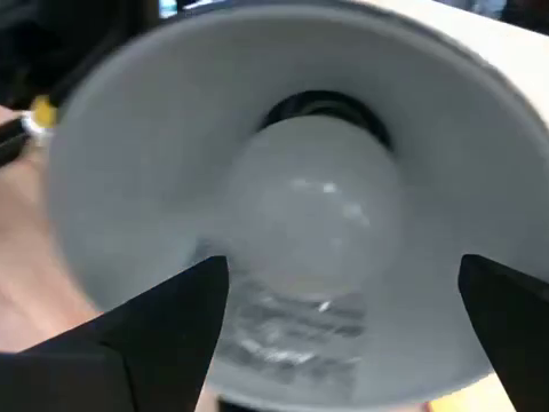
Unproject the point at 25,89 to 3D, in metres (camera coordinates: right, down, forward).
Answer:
(-0.152, -0.072, 0.243)

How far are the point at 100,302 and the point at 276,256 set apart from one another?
0.190 feet

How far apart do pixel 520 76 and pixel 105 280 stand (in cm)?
99.8

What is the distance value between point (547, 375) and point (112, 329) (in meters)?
0.083

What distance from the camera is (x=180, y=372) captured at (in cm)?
7.9

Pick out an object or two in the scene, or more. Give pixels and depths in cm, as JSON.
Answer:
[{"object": "white frosted lightbulb", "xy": [305, 223], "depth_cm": 13.3}]

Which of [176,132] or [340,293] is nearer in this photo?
[176,132]

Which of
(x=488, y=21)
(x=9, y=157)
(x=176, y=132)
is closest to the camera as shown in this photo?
(x=176, y=132)

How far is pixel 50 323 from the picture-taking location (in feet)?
1.443

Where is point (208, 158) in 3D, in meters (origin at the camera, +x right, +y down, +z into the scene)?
(-0.022, -0.016, 0.131)

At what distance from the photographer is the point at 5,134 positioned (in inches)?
25.63

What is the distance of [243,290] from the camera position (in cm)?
13.9

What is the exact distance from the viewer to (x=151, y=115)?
0.346ft

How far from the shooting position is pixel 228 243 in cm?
13.9

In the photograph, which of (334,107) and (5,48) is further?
(5,48)

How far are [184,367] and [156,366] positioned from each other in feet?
0.041

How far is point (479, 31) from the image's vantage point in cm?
97.4

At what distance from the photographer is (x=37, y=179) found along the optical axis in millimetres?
601
